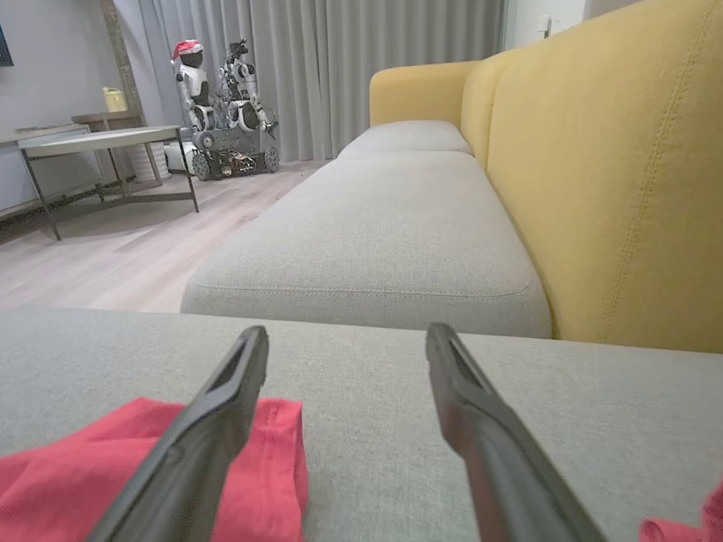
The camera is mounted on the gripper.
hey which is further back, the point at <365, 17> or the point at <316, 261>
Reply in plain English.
The point at <365, 17> sits farther back.
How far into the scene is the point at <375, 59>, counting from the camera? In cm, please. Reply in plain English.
Maybe 341.5 cm.
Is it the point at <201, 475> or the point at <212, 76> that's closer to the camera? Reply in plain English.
I'd say the point at <201, 475>.
